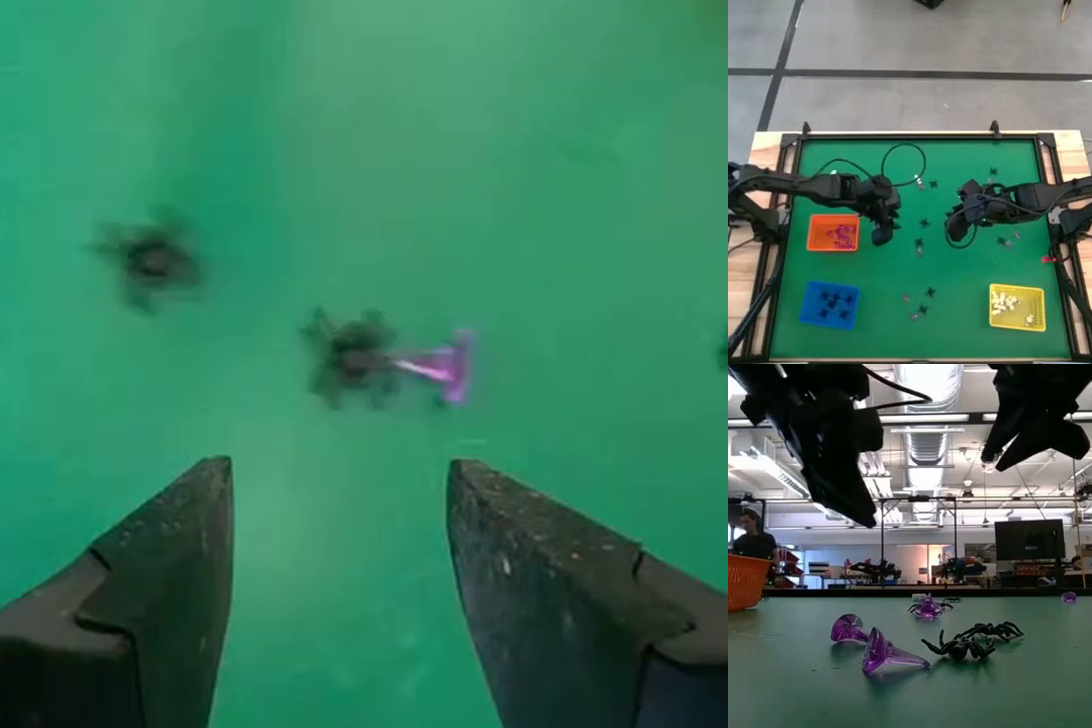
How far would I have to move to get from the spot at pixel <569, 57> to the black spider @ <354, 357> in a straight line? Measure in cm. Reply in plain English.
=> approx 15.8 centimetres
How far would I have to move to get from the spot at pixel <527, 45> to the spot at pixel <162, 635> in a straight line? Measure in cm. Reply in plain English.
=> approx 28.0 centimetres
How far would I have to move to get from the spot at pixel <370, 113> to the spot at pixel <220, 234> in a straight line? Measure in cm. Reply in plain English.
=> approx 7.3 centimetres
How far would I have to move to get from the spot at pixel <496, 41> to the spot at pixel <503, 536> in a straight line? Measure in cm. Reply in plain English.
=> approx 24.5 centimetres
